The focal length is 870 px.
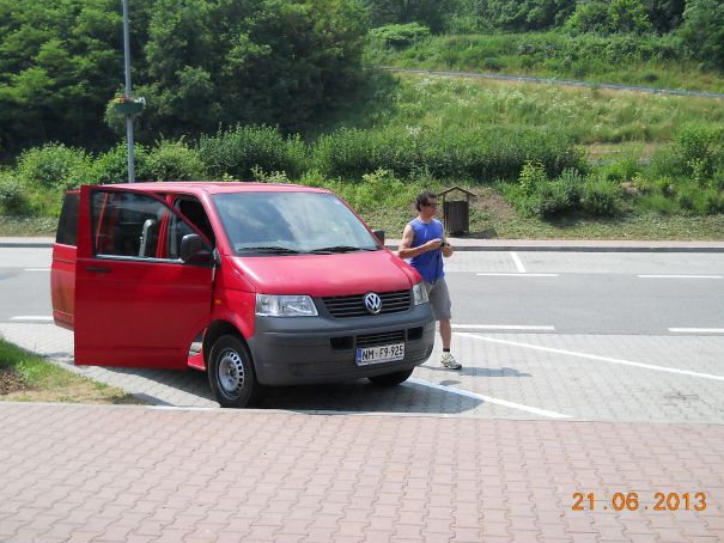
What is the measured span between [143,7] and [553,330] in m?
45.1

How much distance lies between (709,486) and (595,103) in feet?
123

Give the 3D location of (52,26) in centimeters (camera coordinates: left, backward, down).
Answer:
(1776, -4975, -1402)

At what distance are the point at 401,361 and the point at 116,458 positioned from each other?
2731mm

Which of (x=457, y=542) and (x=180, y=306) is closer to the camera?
(x=457, y=542)

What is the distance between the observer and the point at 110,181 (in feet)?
91.4

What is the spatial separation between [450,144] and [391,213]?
437 cm

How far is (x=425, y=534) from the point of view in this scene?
448 centimetres

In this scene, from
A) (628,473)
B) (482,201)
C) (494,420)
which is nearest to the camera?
(628,473)

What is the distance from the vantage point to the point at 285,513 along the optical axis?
15.6ft

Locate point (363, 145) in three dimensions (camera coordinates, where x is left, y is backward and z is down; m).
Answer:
(-0.04, -29.19, -4.23)

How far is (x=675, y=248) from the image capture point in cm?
2110

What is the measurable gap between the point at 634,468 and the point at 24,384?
217 inches

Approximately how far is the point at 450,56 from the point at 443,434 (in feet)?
187

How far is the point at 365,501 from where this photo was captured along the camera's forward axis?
193 inches

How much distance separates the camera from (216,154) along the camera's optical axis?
28.9 m

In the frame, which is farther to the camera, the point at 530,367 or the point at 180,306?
the point at 530,367

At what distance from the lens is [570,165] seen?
27278 mm

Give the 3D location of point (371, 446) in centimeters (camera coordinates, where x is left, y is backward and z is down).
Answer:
(-7, -594, 120)

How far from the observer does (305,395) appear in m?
8.07

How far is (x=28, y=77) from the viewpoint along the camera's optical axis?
46124 millimetres

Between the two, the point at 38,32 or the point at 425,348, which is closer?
the point at 425,348

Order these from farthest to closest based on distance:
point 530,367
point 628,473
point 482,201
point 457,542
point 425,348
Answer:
1. point 482,201
2. point 530,367
3. point 425,348
4. point 628,473
5. point 457,542
